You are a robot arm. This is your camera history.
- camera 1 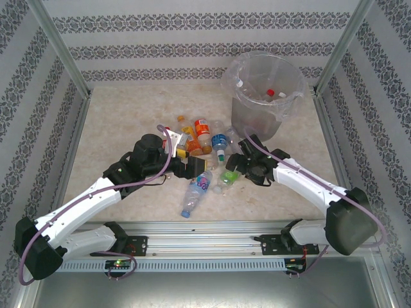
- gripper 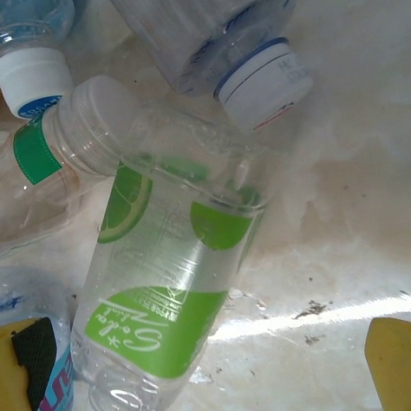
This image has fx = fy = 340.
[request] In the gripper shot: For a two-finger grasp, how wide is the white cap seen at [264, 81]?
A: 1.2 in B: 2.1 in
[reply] A
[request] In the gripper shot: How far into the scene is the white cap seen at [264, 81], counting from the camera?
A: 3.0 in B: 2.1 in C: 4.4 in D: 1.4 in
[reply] C
